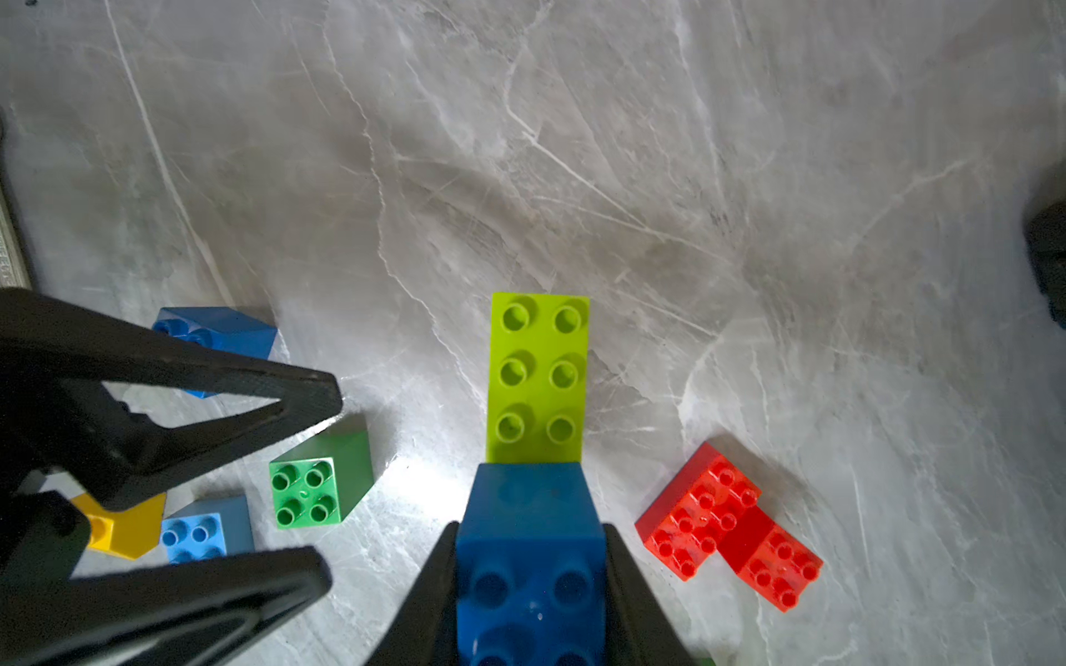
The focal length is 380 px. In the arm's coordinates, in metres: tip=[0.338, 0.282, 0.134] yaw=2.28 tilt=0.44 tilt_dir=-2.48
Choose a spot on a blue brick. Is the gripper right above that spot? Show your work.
Blue brick: pixel (527, 495)
Going straight down, the gripper lands at: (533, 545)
Error right in the picture ~ -0.001 m
Error up in the picture ~ 0.011 m
Picture right, in the arm's axes = (cos(yaw), sin(yaw)) = (cos(2.28), sin(2.28)) = (-0.651, 0.759)
Picture up, in the arm's axes = (-sin(yaw), cos(yaw)) = (-0.759, -0.651)
Move = error right * picture right + error up * picture up = -0.001 * (-0.651, 0.759) + 0.011 * (-0.759, -0.651) = (-0.008, -0.008) m
Target = tip + move = (0.338, 0.282) + (-0.008, -0.008) = (0.330, 0.274) m
Distance to move = sqrt((-0.008)**2 + (-0.008)**2) = 0.011 m
Lined up (within 0.02 m)? 0.011 < 0.02, so yes
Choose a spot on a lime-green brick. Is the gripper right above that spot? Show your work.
Lime-green brick: pixel (539, 374)
Going straight down, the gripper lands at: (533, 545)
Error right in the picture ~ 0.003 m
Error up in the picture ~ 0.037 m
Picture right, in the arm's axes = (cos(yaw), sin(yaw)) = (cos(2.28), sin(2.28)) = (-0.651, 0.759)
Picture up, in the arm's axes = (-sin(yaw), cos(yaw)) = (-0.759, -0.651)
Move = error right * picture right + error up * picture up = 0.003 * (-0.651, 0.759) + 0.037 * (-0.759, -0.651) = (-0.030, -0.022) m
Target = tip + move = (0.338, 0.282) + (-0.030, -0.022) = (0.308, 0.260) m
Distance to move = sqrt((-0.030)**2 + (-0.022)**2) = 0.037 m
Lined up (within 0.02 m)? 0.037 >= 0.02, so no
